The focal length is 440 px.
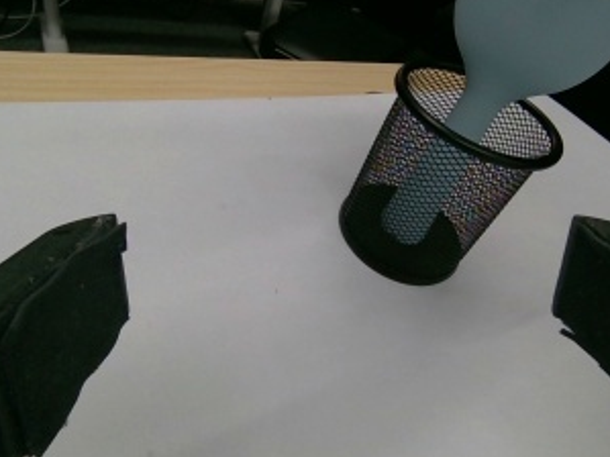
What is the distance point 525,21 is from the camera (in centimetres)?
18.1

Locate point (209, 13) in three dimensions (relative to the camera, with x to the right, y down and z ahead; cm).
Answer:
(-41.6, -93.4, 192.6)

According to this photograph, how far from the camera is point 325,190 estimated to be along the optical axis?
11.78 inches

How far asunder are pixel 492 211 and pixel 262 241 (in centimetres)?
12.5

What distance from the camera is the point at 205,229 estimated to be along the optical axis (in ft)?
0.810

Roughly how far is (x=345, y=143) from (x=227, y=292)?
6.77 inches

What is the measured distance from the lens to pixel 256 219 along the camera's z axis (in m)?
0.263

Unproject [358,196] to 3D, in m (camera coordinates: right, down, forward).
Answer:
(0.031, -0.018, 0.259)

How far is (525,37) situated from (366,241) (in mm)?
129

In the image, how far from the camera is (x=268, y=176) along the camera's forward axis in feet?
0.964

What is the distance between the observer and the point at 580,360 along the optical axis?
0.850 ft

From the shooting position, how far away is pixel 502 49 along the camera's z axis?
191 millimetres

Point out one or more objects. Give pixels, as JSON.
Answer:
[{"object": "black mesh cup", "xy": [445, 202]}]

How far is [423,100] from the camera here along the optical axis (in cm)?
25.3

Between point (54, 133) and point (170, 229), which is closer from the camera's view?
point (170, 229)

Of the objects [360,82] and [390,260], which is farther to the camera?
[360,82]

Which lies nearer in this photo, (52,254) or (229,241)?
(52,254)

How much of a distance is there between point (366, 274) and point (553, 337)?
12.2 centimetres
